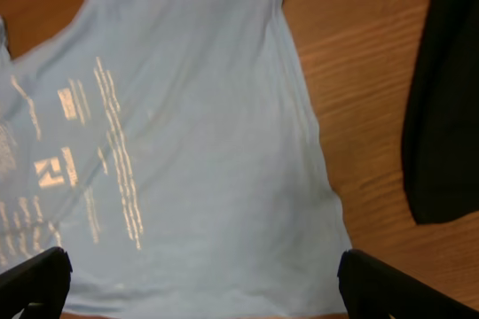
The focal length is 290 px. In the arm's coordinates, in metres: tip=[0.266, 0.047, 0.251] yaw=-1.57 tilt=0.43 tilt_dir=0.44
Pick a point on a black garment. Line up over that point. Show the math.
Black garment: pixel (446, 138)
Where the gripper would land: (246, 179)
Error right in the image: about 0.204 m
Error up in the image: about 0.048 m
Image right, in the arm's axes = (cos(yaw), sin(yaw)) = (cos(-1.57), sin(-1.57)) = (0.001, -1.000)
Image up, in the arm's axes = (-sin(yaw), cos(yaw)) = (1.000, 0.001)
Move = error right * image right + error up * image up = 0.204 * (0.001, -1.000) + 0.048 * (1.000, 0.001) = (0.048, -0.204) m
Goal = tip + move = (0.266, 0.047) + (0.048, -0.204) = (0.314, -0.157) m
Distance to move = sqrt(0.048^2 + (-0.204)^2) = 0.210 m
Lined up before the move (within 0.02 m)? 0.210 >= 0.02, so no
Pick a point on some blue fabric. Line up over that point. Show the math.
Blue fabric: pixel (127, 151)
Where the gripper would land: (246, 179)
Error right in the image: about -0.157 m
Error up in the image: about 0.032 m
Image right, in the arm's axes = (cos(yaw), sin(yaw)) = (cos(-1.57), sin(-1.57)) = (0.001, -1.000)
Image up, in the arm's axes = (-sin(yaw), cos(yaw)) = (1.000, 0.001)
Move = error right * image right + error up * image up = -0.157 * (0.001, -1.000) + 0.032 * (1.000, 0.001) = (0.032, 0.157) m
Goal = tip + move = (0.266, 0.047) + (0.032, 0.157) = (0.298, 0.204) m
Distance to move = sqrt(0.032^2 + 0.157^2) = 0.160 m
Lined up before the move (within 0.02 m)? 0.160 >= 0.02, so no
